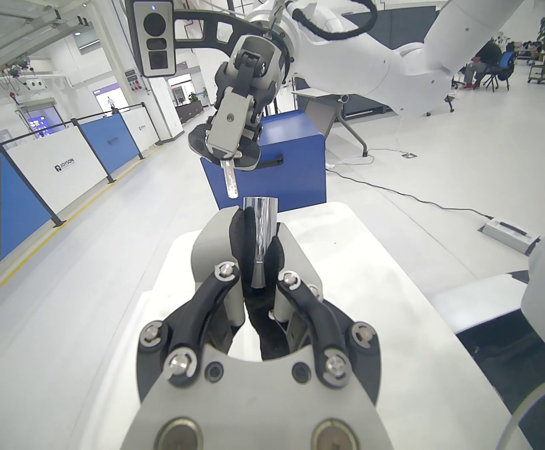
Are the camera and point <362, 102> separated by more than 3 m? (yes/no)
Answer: Yes
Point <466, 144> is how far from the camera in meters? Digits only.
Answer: 2.16
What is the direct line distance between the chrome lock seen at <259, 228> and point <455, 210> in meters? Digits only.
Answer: 1.89
